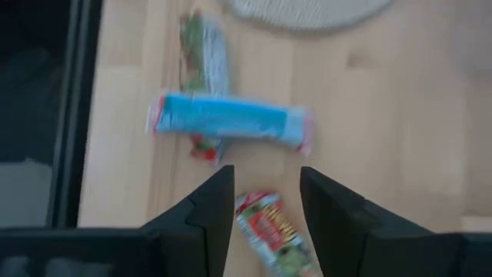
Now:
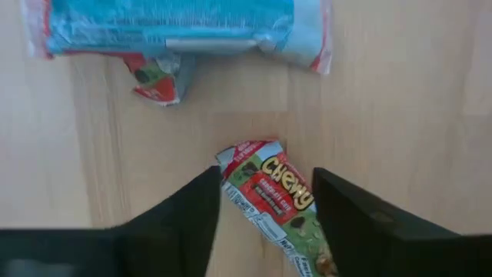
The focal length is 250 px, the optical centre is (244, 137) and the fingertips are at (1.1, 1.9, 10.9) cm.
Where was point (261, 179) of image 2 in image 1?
[261, 217]
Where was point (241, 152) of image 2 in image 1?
[251, 198]
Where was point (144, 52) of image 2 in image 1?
[204, 134]
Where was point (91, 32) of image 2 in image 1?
[180, 123]
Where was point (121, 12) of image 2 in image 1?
[196, 115]
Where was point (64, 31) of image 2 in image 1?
[167, 122]
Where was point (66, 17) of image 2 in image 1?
[170, 115]
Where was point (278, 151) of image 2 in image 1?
[274, 200]
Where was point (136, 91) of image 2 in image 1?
[192, 153]
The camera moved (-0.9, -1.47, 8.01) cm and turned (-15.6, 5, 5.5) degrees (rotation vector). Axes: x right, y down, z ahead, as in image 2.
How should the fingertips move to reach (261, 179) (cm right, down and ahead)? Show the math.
Same point in image 1: (261, 217)
Lens distortion: small
Corrected for the turn = (261, 217) rotated by (15.6, -5, -5.5) degrees = (243, 145)
Shift in y = 145 - 179 = -34 px
Pixels from centre = 145 - 137 = 8 px
Depth = (focal length * move down - pixels from centre * move ahead) / shift = (250 * (-1.47) - 8 * 8.01) / (-34) = (-367.5 - 64.08) / (-34) = -431.58 / (-34) = 12.7 cm
Right of the camera = (x - centre x) * depth / focal length = (261 - 244) * 12.7 / 250 = 0.9 cm
Down from the camera = (y - centre y) * depth / focal length = (179 - 137) * 12.7 / 250 = 2.1 cm
From the fingertips = (right, down, depth) - fingertips = (0.9, 2.1, 12.7) - (1.1, 1.9, 10.9) = (-0.2, 0.2, 1.8) cm
If I closed now, would that point be between the fingertips? no
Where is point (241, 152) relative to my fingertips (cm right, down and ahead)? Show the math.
Same point in image 1: (251, 198)
Lens distortion: small
Corrected for the turn = (251, 198) rotated by (15.6, -5, -5.5) degrees = (232, 129)
Shift in y = 129 - 152 = -23 px
Pixels from centre = 129 - 137 = -8 px
Depth = (focal length * move down - pixels from centre * move ahead) / shift = (250 * (-1.47) - (-8) * 8.01) / (-23) = (-367.5 - (-64.08)) / (-23) = -303.42 / (-23) = 13.2 cm
Right of the camera = (x - centre x) * depth / focal length = (241 - 244) * 13.2 / 250 = -0.2 cm
Down from the camera = (y - centre y) * depth / focal length = (152 - 137) * 13.2 / 250 = 0.8 cm
From the fingertips = (right, down, depth) - fingertips = (-0.2, 0.8, 13.2) - (1.1, 1.9, 10.9) = (-1.3, -1.1, 2.3) cm
If I closed now, would that point be between the fingertips? no
